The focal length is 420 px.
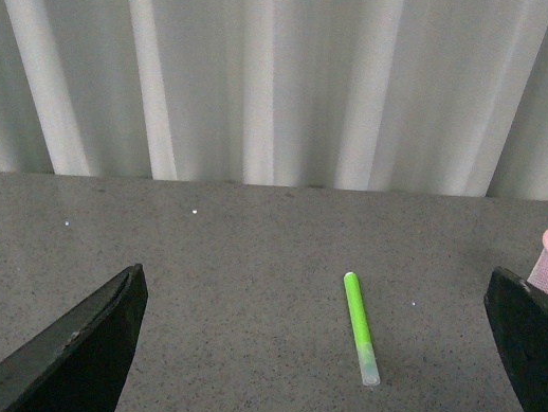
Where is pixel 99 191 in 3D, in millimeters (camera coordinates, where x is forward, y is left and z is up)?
(643, 266, 23)

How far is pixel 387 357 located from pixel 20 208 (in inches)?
20.62

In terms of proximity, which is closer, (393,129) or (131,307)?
(131,307)

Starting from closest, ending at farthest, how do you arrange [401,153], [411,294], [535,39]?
[411,294], [535,39], [401,153]

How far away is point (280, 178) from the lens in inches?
25.90

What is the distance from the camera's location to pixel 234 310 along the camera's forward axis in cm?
44.4

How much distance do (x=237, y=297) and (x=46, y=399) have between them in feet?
1.321

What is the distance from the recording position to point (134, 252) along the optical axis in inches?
20.37

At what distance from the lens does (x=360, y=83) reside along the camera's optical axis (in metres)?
0.567

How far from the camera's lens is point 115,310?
83mm

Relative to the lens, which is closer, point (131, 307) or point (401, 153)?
point (131, 307)

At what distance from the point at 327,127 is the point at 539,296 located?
0.561 metres

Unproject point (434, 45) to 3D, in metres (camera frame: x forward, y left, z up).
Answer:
(0.555, -0.214, 0.215)

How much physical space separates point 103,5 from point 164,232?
1.022 feet

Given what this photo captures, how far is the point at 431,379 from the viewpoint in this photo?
379 mm

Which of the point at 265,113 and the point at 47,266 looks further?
the point at 265,113

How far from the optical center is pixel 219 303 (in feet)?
1.482

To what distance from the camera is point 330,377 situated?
14.88 inches

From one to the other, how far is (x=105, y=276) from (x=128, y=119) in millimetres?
273

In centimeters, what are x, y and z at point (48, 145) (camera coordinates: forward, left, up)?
(64.5, 34.8, 9.3)

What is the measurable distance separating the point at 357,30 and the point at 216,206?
1.007 feet

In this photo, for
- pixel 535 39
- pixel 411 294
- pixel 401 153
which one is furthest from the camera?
pixel 401 153

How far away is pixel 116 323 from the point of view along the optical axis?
8.4cm
